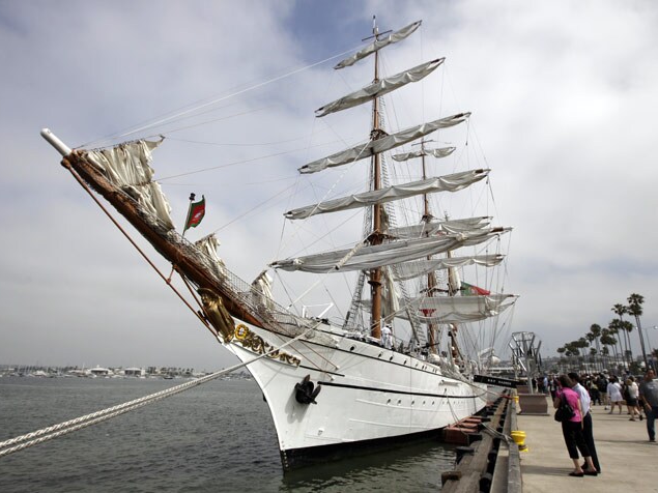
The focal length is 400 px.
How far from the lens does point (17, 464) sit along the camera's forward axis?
12793 millimetres

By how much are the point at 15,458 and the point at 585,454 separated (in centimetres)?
1753

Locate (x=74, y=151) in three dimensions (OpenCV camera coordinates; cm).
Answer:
(-549, -204, 847)

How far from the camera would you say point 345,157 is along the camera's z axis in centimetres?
2046

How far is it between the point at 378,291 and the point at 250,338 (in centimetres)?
778

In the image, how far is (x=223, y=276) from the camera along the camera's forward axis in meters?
10.3

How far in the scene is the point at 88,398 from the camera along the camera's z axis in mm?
46533

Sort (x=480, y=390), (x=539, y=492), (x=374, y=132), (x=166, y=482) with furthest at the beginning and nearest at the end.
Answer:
1. (x=480, y=390)
2. (x=374, y=132)
3. (x=166, y=482)
4. (x=539, y=492)

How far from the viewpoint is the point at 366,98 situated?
22.2 meters

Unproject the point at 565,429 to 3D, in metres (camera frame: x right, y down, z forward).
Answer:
(3.58, 2.77, 6.01)

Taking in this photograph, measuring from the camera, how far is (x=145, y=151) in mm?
9083

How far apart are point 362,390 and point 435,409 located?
6.28m

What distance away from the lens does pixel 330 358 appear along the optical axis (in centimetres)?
1161

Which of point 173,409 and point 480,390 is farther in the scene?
point 173,409

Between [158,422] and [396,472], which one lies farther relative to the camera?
[158,422]

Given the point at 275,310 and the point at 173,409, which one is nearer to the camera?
the point at 275,310

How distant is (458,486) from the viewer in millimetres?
4826

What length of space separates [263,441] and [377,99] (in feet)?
60.3

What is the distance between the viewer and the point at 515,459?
19.7ft

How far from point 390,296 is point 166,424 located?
15.1 meters

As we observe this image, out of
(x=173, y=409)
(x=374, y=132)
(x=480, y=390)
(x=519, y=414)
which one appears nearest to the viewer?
(x=519, y=414)

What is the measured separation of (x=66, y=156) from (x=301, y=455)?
9.37 metres

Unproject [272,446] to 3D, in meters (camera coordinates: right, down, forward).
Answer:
(-2.31, 8.15, 16.05)
